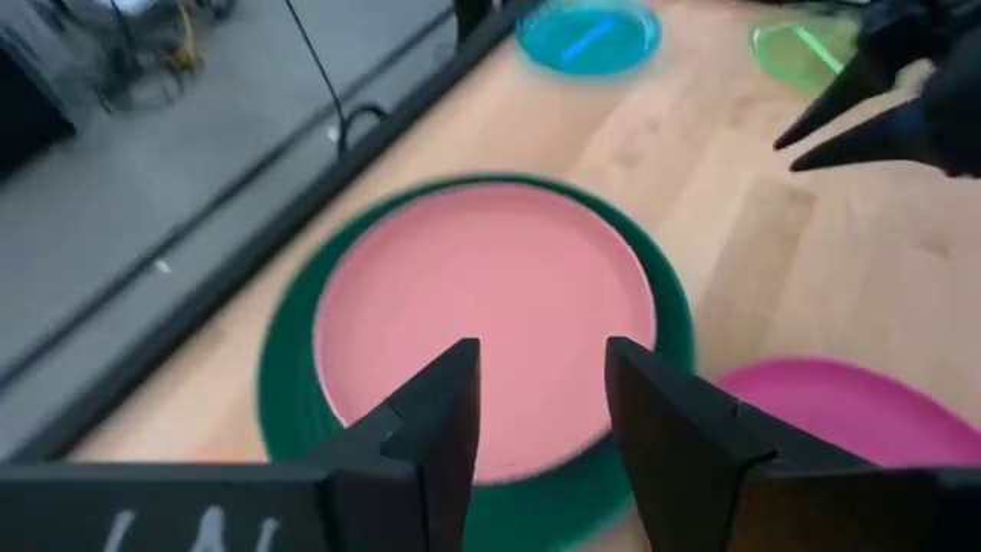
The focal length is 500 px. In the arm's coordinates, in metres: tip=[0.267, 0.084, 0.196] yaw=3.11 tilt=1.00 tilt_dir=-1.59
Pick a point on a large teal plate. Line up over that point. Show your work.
Large teal plate: pixel (540, 514)
Going straight down, the gripper lands at: (524, 528)
Error right in the picture ≈ 0.008 m
Error up in the picture ≈ 0.007 m
Picture right, in the arm's axes = (cos(yaw), sin(yaw)) = (cos(3.11), sin(3.11)) = (-1.000, 0.032)
Picture up, in the arm's axes = (-sin(yaw), cos(yaw)) = (-0.032, -1.000)
Move = error right × picture right + error up × picture up = 0.008 × (-1.000, 0.032) + 0.007 × (-0.032, -1.000) = (-0.008, -0.007) m
Goal = tip + move = (0.267, 0.084) + (-0.008, -0.007) = (0.259, 0.077) m
Distance to move = √((-0.008)² + (-0.007)²) = 0.011 m
Lined up already (within 0.02 m)? 0.011 < 0.02, so yes
